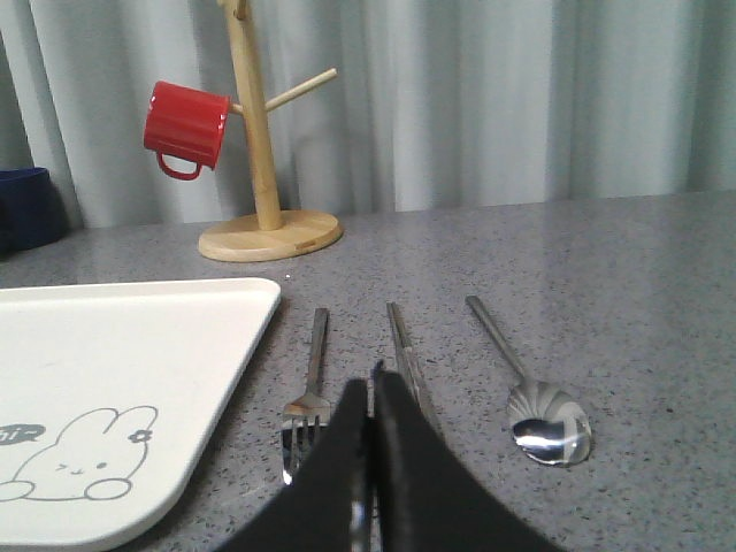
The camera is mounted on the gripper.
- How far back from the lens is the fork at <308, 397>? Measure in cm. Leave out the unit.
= 29.0
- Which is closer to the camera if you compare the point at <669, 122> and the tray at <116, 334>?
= tray at <116, 334>
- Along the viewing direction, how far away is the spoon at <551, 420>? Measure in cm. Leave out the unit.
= 27.7
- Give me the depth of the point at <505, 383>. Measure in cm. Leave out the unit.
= 31.4
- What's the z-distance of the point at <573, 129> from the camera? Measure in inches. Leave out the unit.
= 25.4
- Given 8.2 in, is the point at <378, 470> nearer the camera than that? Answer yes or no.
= Yes.
